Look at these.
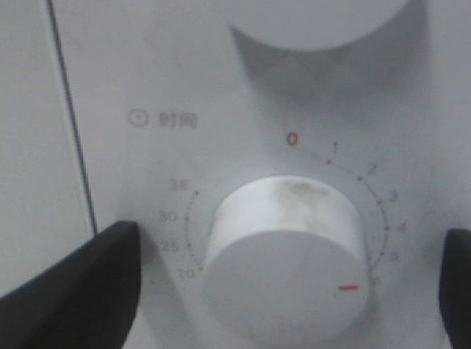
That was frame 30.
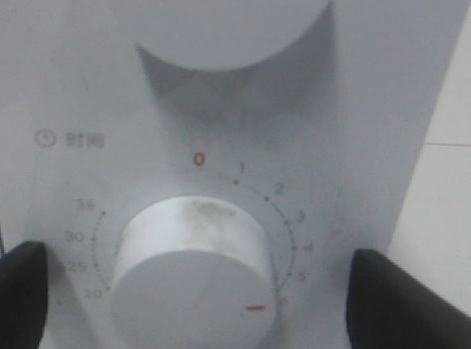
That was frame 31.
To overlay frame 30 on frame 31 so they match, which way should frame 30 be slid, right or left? Left.
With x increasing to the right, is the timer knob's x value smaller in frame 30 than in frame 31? No.
